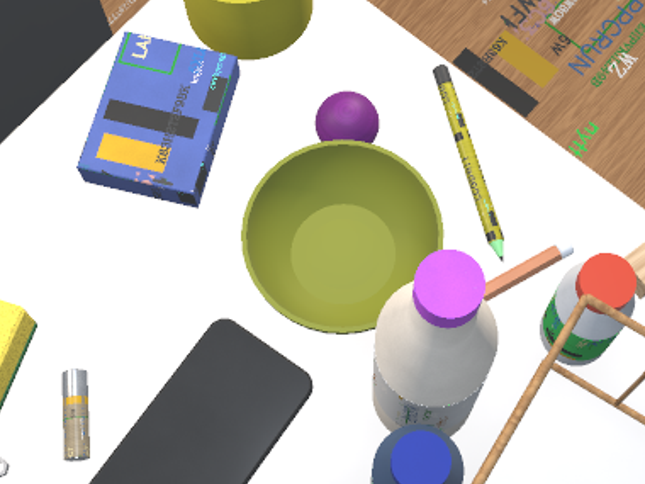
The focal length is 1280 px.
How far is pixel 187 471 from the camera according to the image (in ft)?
2.422

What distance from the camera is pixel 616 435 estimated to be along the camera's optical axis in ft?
2.446

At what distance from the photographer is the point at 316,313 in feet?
2.489

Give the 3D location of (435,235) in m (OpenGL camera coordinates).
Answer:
(0.066, 0.004, -0.750)

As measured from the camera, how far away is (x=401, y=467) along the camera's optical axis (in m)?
0.639

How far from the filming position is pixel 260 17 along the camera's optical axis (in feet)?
2.536

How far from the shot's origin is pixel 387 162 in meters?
0.764

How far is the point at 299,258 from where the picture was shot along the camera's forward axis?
779 millimetres

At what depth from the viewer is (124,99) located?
0.790 metres

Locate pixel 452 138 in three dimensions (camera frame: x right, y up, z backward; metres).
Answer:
(0.082, 0.065, -0.805)

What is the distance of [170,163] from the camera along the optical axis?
2.545 ft
